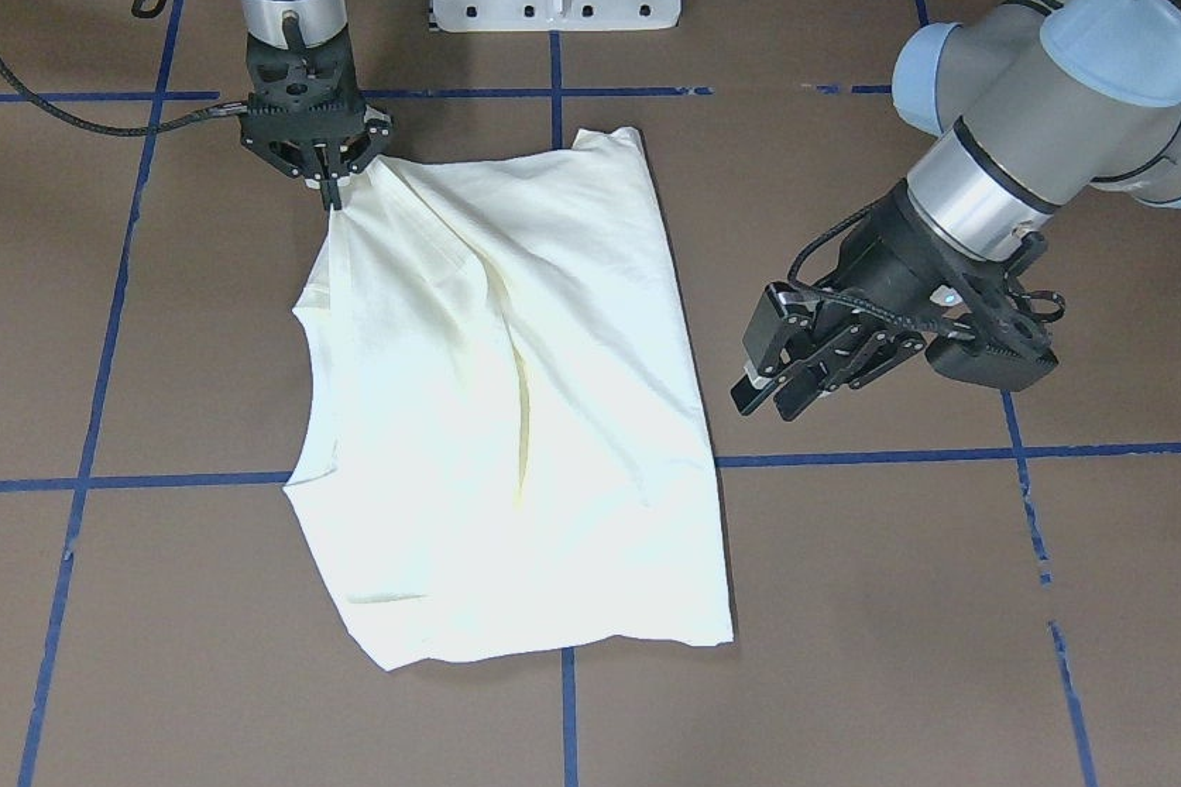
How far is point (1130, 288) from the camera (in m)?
0.929
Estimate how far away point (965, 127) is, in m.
0.532
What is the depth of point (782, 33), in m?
1.050
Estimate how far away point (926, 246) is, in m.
0.542
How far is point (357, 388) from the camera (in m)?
0.842
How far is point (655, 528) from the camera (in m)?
0.796
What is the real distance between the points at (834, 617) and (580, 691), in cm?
21.2
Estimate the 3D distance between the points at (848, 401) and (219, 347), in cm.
56.4
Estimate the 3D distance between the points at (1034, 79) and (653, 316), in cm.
43.8
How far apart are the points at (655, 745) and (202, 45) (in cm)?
81.2
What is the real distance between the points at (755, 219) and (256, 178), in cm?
48.3
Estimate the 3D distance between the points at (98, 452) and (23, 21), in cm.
50.1
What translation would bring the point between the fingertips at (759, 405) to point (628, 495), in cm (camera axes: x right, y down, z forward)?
-9.1, 8.2, 12.4
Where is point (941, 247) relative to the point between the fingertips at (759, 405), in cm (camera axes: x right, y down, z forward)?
8.2, -9.6, -13.6
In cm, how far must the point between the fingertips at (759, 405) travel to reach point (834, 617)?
22.7
